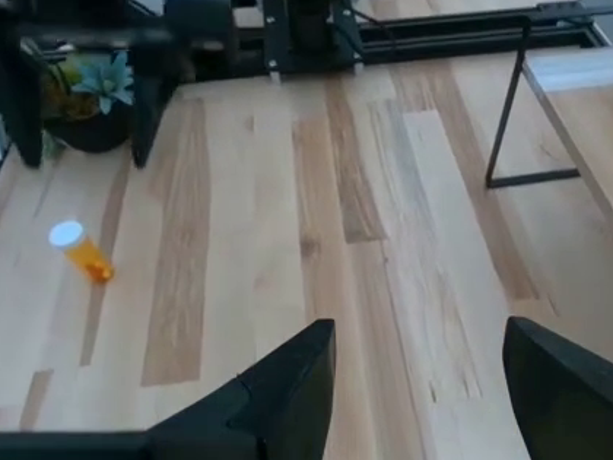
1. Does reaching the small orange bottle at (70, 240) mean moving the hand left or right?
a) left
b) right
a) left
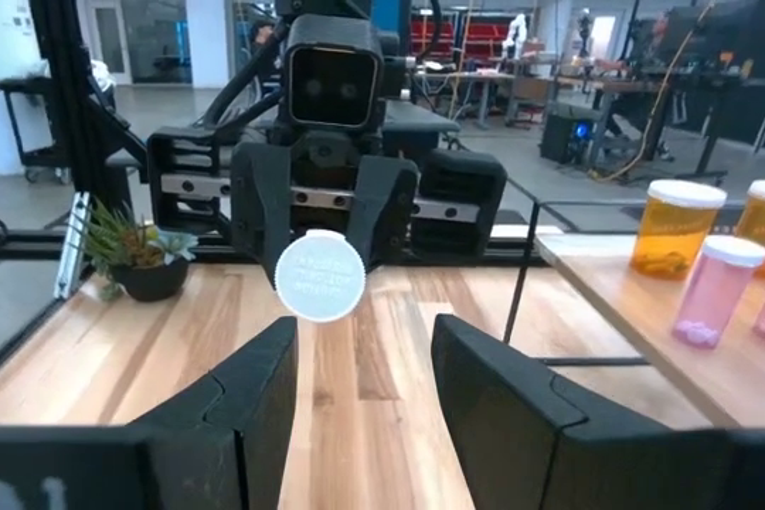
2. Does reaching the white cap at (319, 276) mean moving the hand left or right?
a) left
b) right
a) left
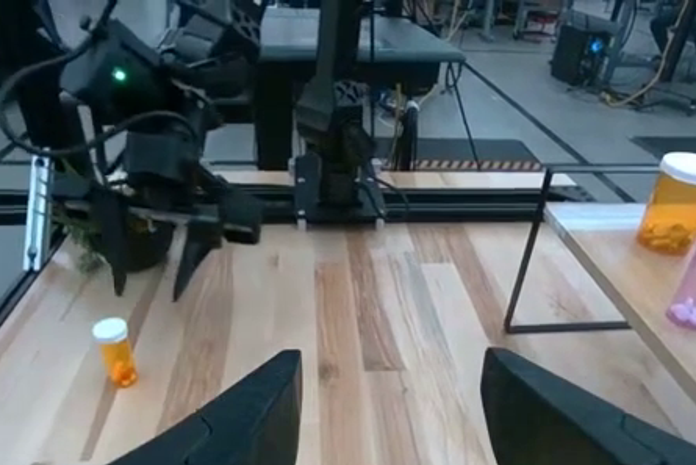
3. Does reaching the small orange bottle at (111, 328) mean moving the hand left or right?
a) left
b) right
a) left
